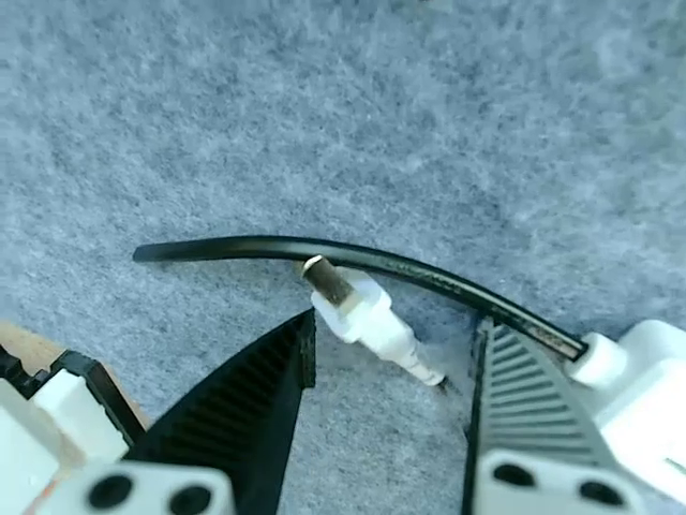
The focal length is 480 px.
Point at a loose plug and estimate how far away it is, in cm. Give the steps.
Pixel: (366, 310)
Edges: (351, 342), (391, 305)
Apparent span = √((391 − 351)² + (342 − 305)²) = 54 px
Physical span ≈ 1.4 cm
Depth = focal length × physical span ÷ apparent span = 480 × 1.4 ÷ 54 = 12.4 cm
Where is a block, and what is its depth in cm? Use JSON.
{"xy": [650, 376], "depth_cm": 10.6}
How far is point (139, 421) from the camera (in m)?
0.205
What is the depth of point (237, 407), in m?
0.096
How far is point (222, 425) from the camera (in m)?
0.091
